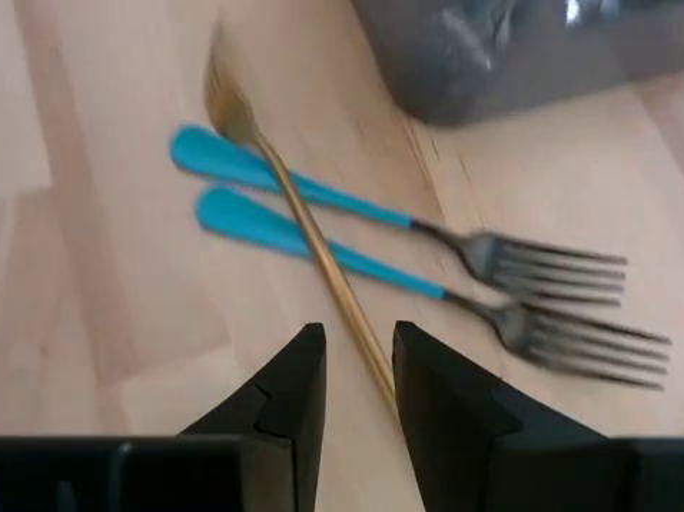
[request] How far would my fingertips travel in a straight line to get to the gold utensil @ (232, 120)? A rough figure will do.
[reply] Around 0.12 meters
